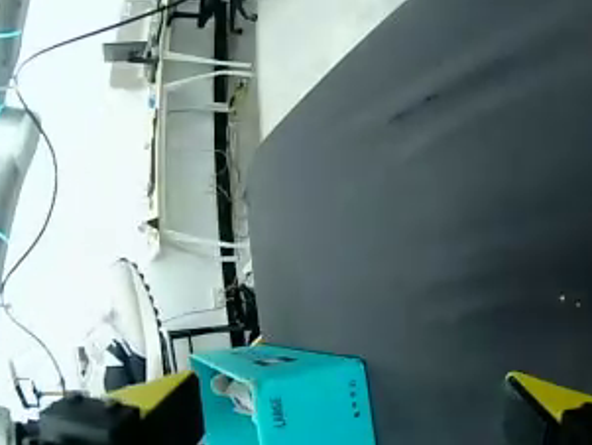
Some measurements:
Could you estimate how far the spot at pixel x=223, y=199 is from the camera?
Around 358.1cm.

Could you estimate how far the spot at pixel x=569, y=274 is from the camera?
Around 26.2cm.

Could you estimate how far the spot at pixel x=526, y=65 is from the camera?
Around 29.1cm.

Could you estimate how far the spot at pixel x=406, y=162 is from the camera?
Around 43.8cm.

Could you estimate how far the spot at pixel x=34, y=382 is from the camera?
Around 199.3cm.

